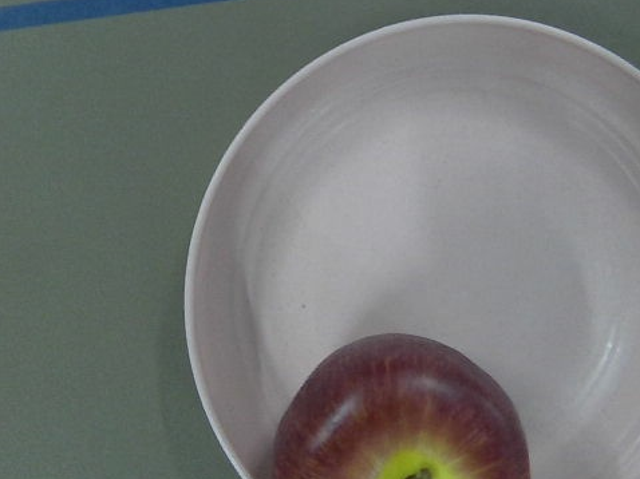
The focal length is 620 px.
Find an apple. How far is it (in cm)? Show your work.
Location: (399, 434)
Opposite edges: (277, 430), (521, 430)
Span in pixels = 521 - 277 = 244 px
Actual span ≈ 7.0 cm
Distance from the camera = focal length · actual span / span in pixels = 620 · 7.0 / 244 = 17.8 cm
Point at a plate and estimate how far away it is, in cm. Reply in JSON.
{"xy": [480, 185], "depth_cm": 24.1}
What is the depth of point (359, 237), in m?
0.24
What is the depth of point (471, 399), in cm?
17.0
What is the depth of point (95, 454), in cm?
23.4
